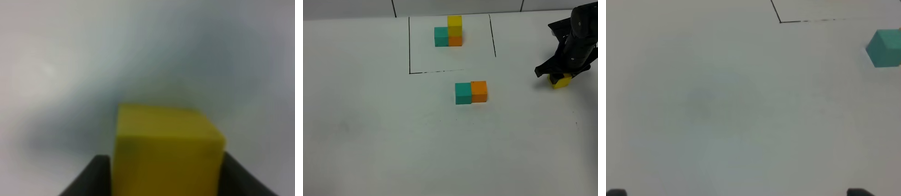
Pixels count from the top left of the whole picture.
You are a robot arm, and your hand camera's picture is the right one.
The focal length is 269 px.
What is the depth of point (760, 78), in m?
0.420
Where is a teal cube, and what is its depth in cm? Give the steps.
Pixel: (886, 47)
Endpoints: (884, 29), (884, 67)
Span in pixels = 67 - 29 = 38 px
True span ~ 6.0 cm
Depth = focal length * true span / span in pixels = 269 * 6.0 / 38 = 42.5 cm
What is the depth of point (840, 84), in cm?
42.1
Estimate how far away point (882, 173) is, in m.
0.341
